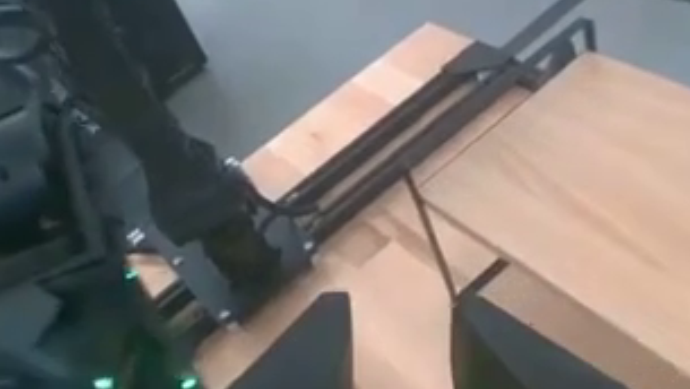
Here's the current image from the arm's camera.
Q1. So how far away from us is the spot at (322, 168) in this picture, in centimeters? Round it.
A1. Somewhere near 83 centimeters.

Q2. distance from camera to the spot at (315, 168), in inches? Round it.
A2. Around 34 inches.

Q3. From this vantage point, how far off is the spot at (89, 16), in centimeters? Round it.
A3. Around 52 centimeters.

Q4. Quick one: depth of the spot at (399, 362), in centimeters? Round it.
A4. Roughly 64 centimeters from the viewpoint.

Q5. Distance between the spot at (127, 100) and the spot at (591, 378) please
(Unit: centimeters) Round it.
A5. It's about 54 centimeters.

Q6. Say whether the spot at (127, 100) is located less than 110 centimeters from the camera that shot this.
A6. Yes.

